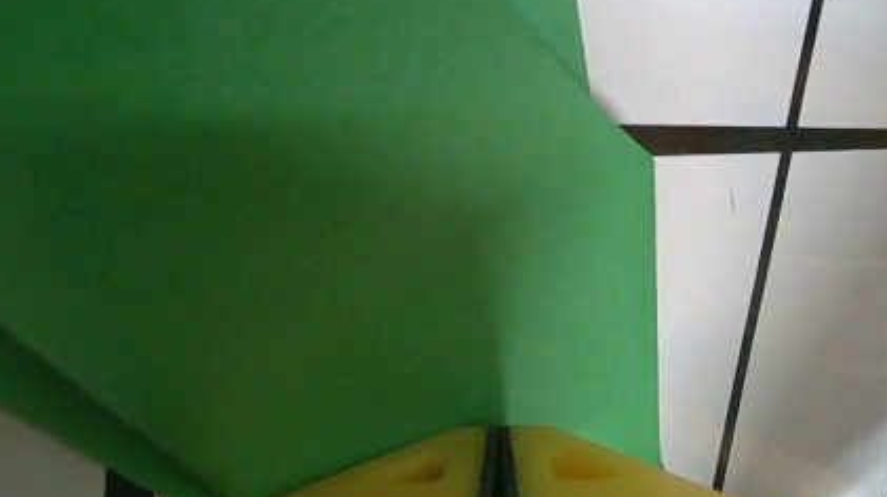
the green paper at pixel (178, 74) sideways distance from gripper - left 23 mm
